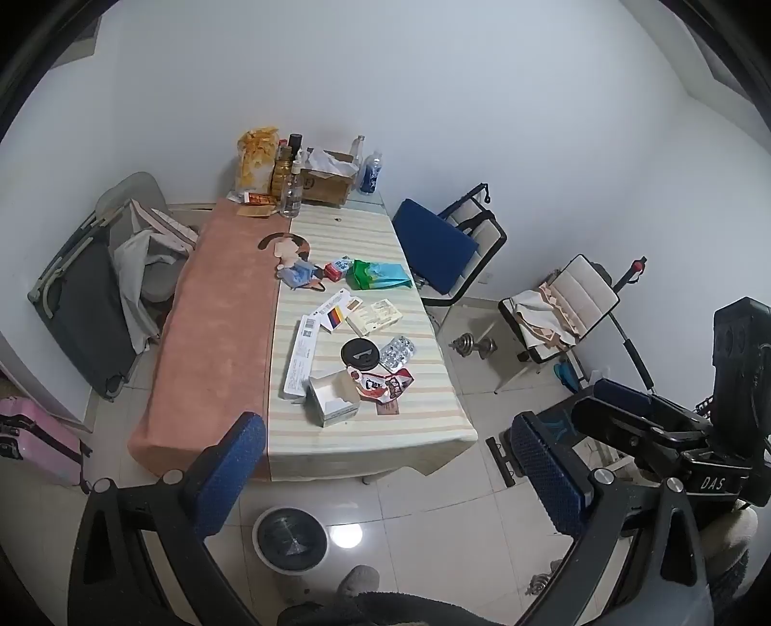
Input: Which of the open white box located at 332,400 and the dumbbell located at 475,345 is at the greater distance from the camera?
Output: Farther: the dumbbell
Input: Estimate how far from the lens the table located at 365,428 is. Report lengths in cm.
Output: I'd say 58.1 centimeters.
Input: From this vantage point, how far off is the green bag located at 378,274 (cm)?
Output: About 86.4 centimeters.
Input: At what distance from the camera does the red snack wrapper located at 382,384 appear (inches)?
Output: 26.1 inches.
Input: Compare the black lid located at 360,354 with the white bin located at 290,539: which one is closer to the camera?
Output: The nearer one is the black lid.
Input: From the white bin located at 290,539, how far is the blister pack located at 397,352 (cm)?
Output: Straight line: 77.6 centimeters.
